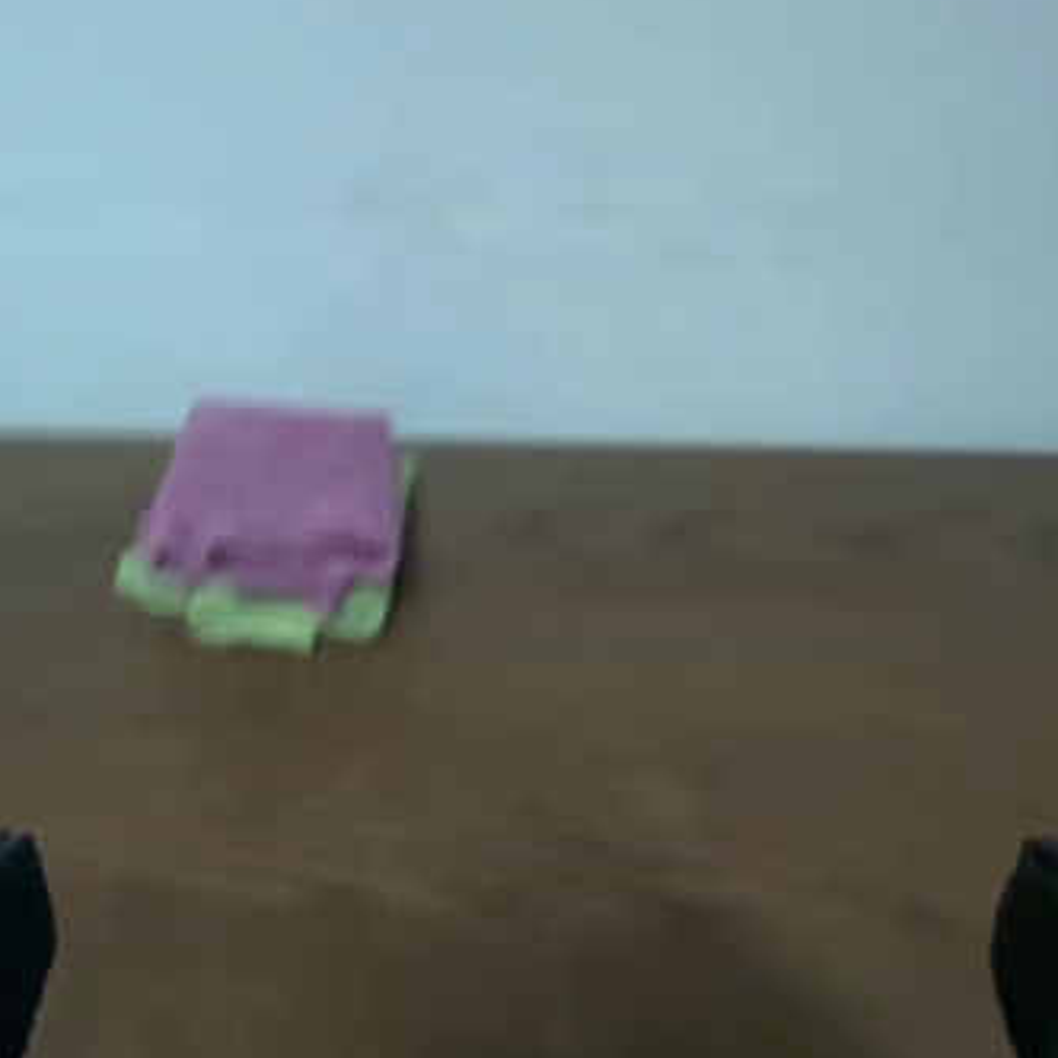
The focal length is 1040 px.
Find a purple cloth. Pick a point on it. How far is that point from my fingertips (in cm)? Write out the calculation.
Where the fingertips would meet: pixel (505, 890), depth: about 9.5 cm
Purple cloth: pixel (269, 521), depth: about 49.3 cm
Forward = object depth - fingertip depth = 49.3 - 9.5 = 39.8 cm
Right of the fingertips: about -11.6 cm
Down from the fingertips: about -3.5 cm
Straight-line distance = sqrt(forward^2 + right^2 + down^2) = sqrt(39.8^2 + (-11.6)^2 + (-3.5)^2) = 41.6 cm
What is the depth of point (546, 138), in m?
0.611
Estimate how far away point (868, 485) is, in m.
0.637
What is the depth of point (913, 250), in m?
0.628
